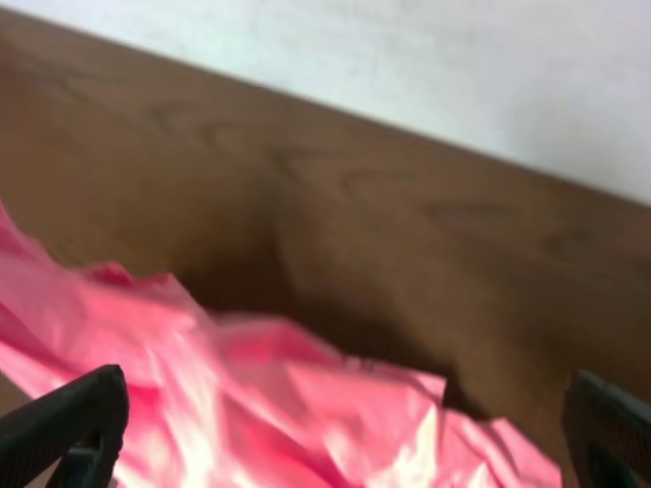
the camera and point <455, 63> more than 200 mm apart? Yes.
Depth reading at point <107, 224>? Approx. 526 mm.
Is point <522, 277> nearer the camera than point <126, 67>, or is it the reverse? Point <522, 277>.
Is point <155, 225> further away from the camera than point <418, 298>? Yes.
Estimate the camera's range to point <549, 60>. Approx. 393 mm.
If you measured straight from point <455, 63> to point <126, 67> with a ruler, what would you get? Approx. 498 mm.
